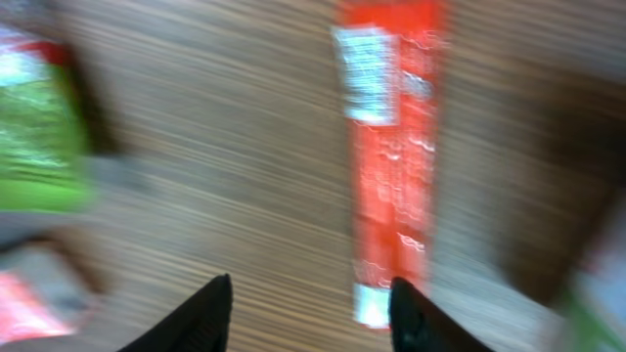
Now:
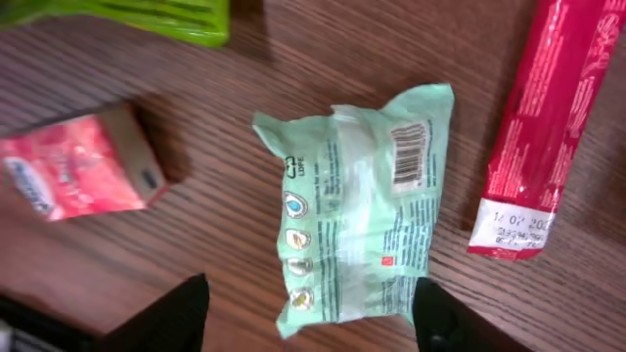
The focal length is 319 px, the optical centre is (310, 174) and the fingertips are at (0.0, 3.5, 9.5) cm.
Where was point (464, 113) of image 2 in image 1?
[321, 211]
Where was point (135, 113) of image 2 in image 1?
[52, 244]
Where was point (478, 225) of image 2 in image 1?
[360, 307]
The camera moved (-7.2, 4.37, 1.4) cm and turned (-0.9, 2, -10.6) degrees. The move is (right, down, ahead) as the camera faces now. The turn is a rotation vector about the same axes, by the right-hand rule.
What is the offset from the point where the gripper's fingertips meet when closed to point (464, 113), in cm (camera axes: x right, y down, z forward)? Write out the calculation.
Same point in image 1: (321, 211)
Lens distortion: small
With the camera's turn undone = (321, 211) rotated by (0.9, -2, 10.6) degrees = (303, 206)
Disparity in x = 303 - 464 = -161 px
Pixels from centre = 303 - 310 = -7 px
Depth = (focal length * move right - pixels from centre * move ahead) / disparity = (319 * (-7.2) - (-7) * 1.4) / (-161) = (-2296.8 - (-9.8)) / (-161) = -2287 / (-161) = 14.2 cm
Right of the camera = (x - centre x) * depth / focal length = (464 - 310) * 14.2 / 319 = 6.9 cm
Down from the camera = (y - centre y) * depth / focal length = (113 - 174) * 14.2 / 319 = -2.7 cm
From the fingertips = (right, down, depth) - fingertips = (6.9, -2.7, 14.2) - (0.0, 3.5, 9.5) = (6.9, -6.2, 4.7) cm
Would closing now pinch that exact spot? no
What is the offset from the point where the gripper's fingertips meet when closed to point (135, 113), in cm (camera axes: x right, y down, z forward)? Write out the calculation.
Same point in image 1: (52, 244)
Lens distortion: small
With the camera's turn undone = (52, 244) rotated by (0.9, -2, 10.6) degrees = (25, 190)
Disparity in x = 25 - 135 = -110 px
Pixels from centre = 25 - 310 = -285 px
Depth = (focal length * move right - pixels from centre * move ahead) / disparity = (319 * (-7.2) - (-285) * 1.4) / (-110) = (-2296.8 - (-399)) / (-110) = -1897.8 / (-110) = 17.3 cm
Right of the camera = (x - centre x) * depth / focal length = (135 - 310) * 17.3 / 319 = -9.5 cm
Down from the camera = (y - centre y) * depth / focal length = (113 - 174) * 17.3 / 319 = -3.3 cm
From the fingertips = (right, down, depth) - fingertips = (-9.5, -3.3, 17.3) - (0.0, 3.5, 9.5) = (-9.5, -6.8, 7.8) cm
Would closing now pinch that exact spot? no
